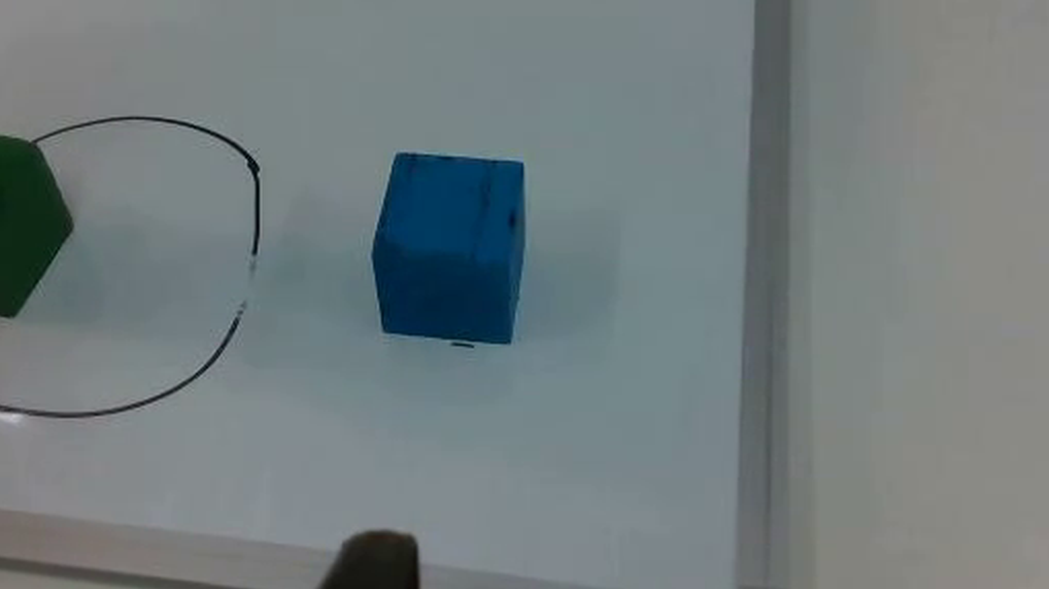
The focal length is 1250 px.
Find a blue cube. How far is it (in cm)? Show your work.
Location: (448, 241)
Endpoints: (441, 339), (456, 156)
Apparent size = sqrt((456 - 441)**2 + (339 - 156)**2) = 184 px
Actual size ~ 6.8 cm
Distance = focal length * actual size / apparent size = 1250 * 6.8 / 184 = 46.2 cm
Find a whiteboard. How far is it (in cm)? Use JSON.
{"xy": [347, 36], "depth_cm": 59.2}
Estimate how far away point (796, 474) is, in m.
0.434
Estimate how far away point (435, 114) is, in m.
0.555
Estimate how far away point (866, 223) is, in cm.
51.0
